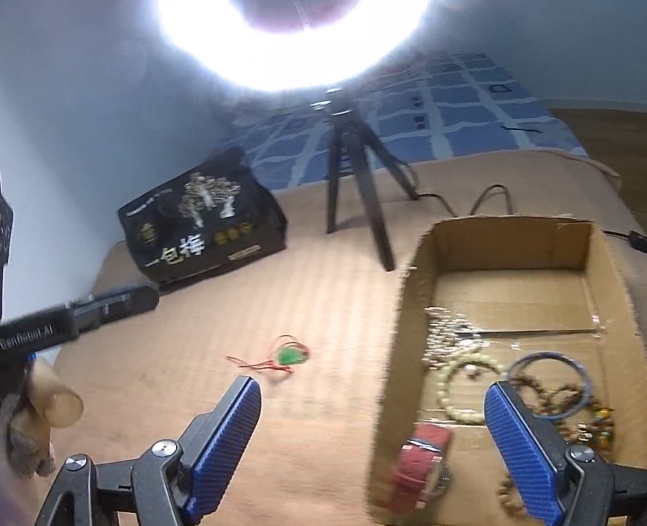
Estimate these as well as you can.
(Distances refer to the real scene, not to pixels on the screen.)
est. distance pixel [208, 215] to pixel [132, 256]	15.1 centimetres
pixel [384, 501] range from camera	16.8 centimetres
relative depth pixel [253, 215] wrt pixel [573, 363]	23.5 centimetres
